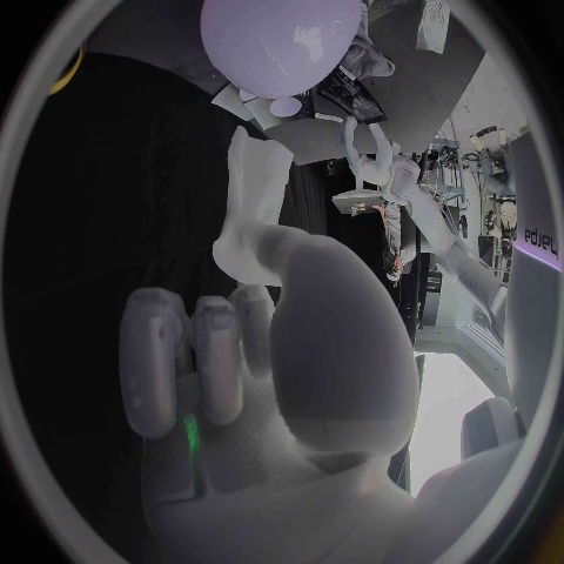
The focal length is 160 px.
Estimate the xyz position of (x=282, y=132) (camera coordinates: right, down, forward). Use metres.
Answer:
(0.016, -0.401, 0.442)

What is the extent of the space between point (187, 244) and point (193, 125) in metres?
0.416

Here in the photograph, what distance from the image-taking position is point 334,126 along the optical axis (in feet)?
1.337

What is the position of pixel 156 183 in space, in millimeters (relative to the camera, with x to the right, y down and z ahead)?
(-418, -270, 411)

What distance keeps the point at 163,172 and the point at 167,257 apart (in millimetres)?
252

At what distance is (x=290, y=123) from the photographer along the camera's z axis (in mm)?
403

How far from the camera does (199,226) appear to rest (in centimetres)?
59.2

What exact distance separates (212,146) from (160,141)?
25.1 cm

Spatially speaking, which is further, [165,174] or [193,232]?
[193,232]

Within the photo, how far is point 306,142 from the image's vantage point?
0.516 m

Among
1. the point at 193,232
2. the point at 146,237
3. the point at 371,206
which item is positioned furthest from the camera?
the point at 371,206

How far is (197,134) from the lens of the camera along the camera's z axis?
20.18 inches

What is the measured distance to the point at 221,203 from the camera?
26.86 inches

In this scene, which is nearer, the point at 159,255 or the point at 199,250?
the point at 159,255

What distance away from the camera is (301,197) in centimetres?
151.2

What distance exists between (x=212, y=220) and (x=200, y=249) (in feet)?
0.401

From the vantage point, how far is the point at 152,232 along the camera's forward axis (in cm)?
42.5

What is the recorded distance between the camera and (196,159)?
53.3 centimetres

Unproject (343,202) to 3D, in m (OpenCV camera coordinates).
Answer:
(0.783, -0.751, 1.701)

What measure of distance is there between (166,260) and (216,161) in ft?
1.403

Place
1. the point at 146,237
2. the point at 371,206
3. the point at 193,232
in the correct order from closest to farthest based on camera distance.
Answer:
the point at 146,237 → the point at 193,232 → the point at 371,206

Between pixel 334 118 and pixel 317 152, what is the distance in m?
0.229

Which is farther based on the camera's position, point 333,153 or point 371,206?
point 371,206
